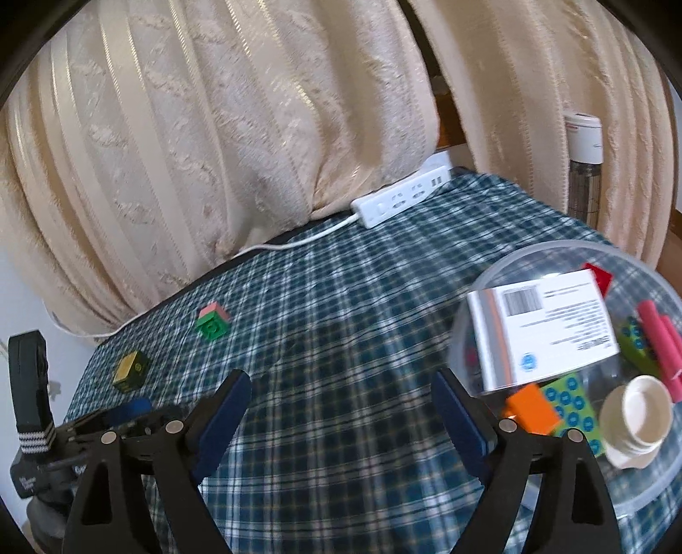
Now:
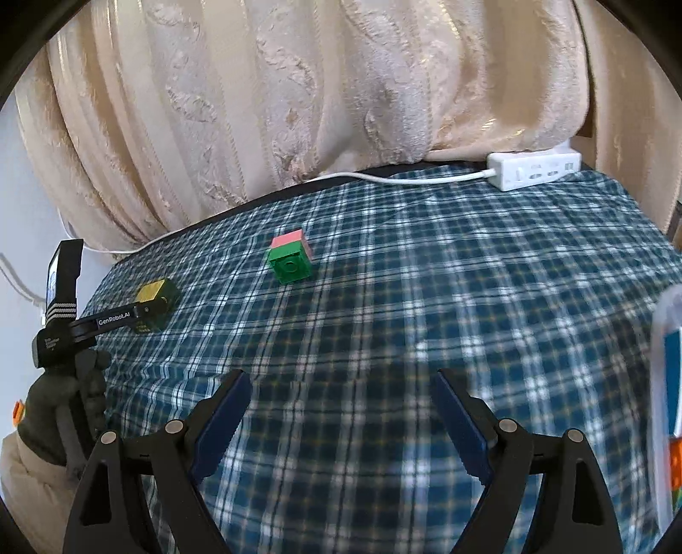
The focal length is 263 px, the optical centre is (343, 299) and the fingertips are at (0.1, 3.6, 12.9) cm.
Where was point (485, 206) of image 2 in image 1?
[349, 248]
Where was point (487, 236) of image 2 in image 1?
[342, 273]
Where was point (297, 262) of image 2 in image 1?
[215, 324]
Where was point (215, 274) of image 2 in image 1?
[172, 342]
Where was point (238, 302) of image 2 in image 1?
[185, 358]
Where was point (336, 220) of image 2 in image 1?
[245, 288]
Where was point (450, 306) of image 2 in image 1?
[302, 332]
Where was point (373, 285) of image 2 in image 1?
[260, 330]
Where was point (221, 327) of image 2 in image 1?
[176, 376]
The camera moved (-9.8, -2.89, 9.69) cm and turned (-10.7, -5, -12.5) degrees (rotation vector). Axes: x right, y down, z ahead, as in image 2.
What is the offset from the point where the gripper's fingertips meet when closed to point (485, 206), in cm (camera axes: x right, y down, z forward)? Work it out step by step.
In image 1: (349, 248)
Lens distortion: too large to triangulate
Depth by eye ≈ 25.2 cm
Right of the camera ≈ 16.0 cm
Down from the camera ≈ -10.5 cm
Offset = (right, down, depth) - fingertips = (16.0, -10.5, 25.2) - (0.1, 3.6, 12.9) = (15.9, -14.1, 12.3) cm
Between the fingers? no
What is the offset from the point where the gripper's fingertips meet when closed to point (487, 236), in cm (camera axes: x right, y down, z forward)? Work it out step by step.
In image 1: (342, 273)
Lens distortion: too large to triangulate
Depth by eye ≈ 21.8 cm
Right of the camera ≈ 13.8 cm
Down from the camera ≈ -6.0 cm
Offset = (right, down, depth) - fingertips = (13.8, -6.0, 21.8) - (0.1, 3.6, 12.9) = (13.7, -9.6, 8.9) cm
Between the fingers? no
